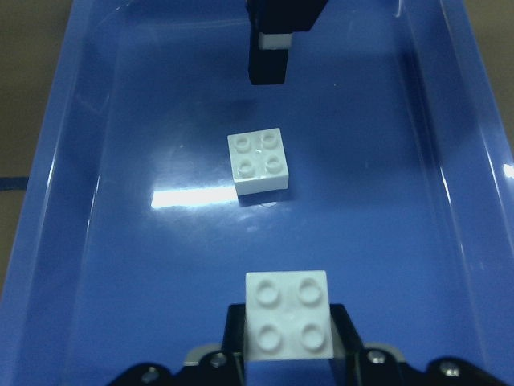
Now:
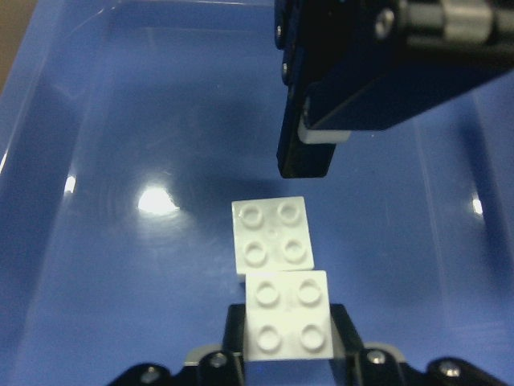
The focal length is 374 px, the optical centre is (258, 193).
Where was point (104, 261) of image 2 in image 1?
[138, 188]
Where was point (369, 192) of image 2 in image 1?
[332, 126]
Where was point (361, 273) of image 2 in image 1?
[327, 183]
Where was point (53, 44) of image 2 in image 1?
[88, 34]
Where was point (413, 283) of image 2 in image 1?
[366, 187]
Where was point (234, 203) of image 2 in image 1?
[229, 137]
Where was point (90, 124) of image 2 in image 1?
[118, 93]
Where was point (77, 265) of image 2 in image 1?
[119, 192]
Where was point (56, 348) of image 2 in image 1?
[110, 247]
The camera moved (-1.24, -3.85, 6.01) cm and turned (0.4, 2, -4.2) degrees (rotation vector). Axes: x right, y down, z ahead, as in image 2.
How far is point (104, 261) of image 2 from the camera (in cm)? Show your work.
In image 1: (138, 188)
Lens distortion: small
Corrected for the turn = (138, 188) rotated by (-0.4, -2, 4.2) degrees = (124, 181)
Parallax in y = 181 − 261 = -80 px
Pixels from centre = 181 − 193 = -12 px
Depth = (focal length × move down − pixels from centre × move ahead) / parallax = (374 × (-3.85) − (-12) × 6.01) / (-80) = (-1439.9 − (-72.12)) / (-80) = -1367.78 / (-80) = 17.1 cm
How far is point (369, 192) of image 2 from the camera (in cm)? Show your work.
In image 1: (332, 126)
Lens distortion: small
Corrected for the turn = (332, 126) rotated by (-0.4, -2, 4.2) degrees = (323, 134)
Parallax in y = 134 − 192 = -58 px
Pixels from centre = 134 − 193 = -59 px
Depth = (focal length × move down − pixels from centre × move ahead) / parallax = (374 × (-3.85) − (-59) × 6.01) / (-58) = (-1439.9 − (-354.59)) / (-58) = -1085.31 / (-58) = 18.7 cm
